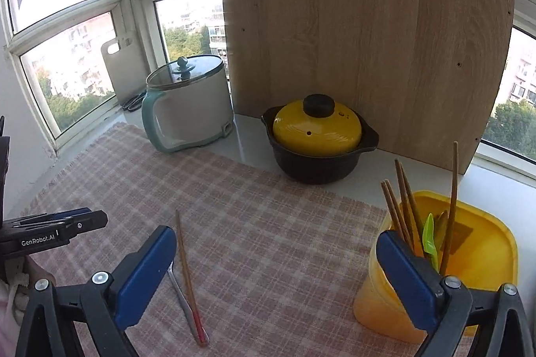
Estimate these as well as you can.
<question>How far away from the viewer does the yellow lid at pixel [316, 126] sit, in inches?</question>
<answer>around 13.9 inches</answer>
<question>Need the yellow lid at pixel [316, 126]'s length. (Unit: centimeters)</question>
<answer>around 14.2 centimeters</answer>
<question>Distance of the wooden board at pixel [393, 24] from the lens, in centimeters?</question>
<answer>around 31.3 centimeters</answer>
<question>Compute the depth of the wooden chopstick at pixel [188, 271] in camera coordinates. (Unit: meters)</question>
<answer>around 0.288 meters</answer>
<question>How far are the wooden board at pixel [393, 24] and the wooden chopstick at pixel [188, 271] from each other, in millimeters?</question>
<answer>around 482 millimeters</answer>
